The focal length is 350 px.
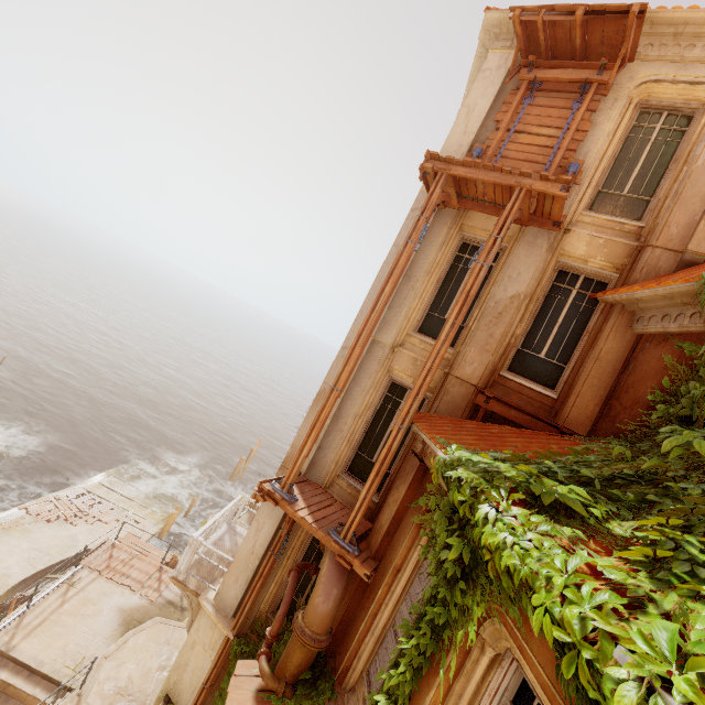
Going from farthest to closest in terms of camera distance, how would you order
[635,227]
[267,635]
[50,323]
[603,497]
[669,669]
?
1. [50,323]
2. [635,227]
3. [267,635]
4. [603,497]
5. [669,669]

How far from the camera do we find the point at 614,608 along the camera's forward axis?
79.3 inches

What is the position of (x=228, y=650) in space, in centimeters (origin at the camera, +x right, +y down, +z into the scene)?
(-293, 705, 834)

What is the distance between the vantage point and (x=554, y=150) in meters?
7.73

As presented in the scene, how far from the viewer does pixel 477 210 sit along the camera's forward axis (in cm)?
789

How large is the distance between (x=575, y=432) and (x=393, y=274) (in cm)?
457

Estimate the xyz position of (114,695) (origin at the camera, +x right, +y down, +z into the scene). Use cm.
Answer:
(-676, 972, 998)

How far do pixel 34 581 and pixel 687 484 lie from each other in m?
23.8

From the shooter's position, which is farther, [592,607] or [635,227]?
[635,227]

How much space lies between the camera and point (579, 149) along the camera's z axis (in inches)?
299

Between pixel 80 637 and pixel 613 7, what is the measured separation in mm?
20640

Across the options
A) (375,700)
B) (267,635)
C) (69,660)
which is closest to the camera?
(375,700)

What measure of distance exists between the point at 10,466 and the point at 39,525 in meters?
8.93

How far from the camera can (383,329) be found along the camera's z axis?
28.2 ft

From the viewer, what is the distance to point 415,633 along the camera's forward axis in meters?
4.15

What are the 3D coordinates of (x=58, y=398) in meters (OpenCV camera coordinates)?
(-31.99, 4.98, 38.41)

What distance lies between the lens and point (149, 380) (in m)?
56.7

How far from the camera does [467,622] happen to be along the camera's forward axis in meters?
3.71

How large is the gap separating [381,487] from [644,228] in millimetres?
7773

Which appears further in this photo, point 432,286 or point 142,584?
point 142,584

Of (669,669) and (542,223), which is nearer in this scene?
(669,669)

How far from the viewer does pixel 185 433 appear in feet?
148

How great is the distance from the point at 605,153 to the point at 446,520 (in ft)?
26.8
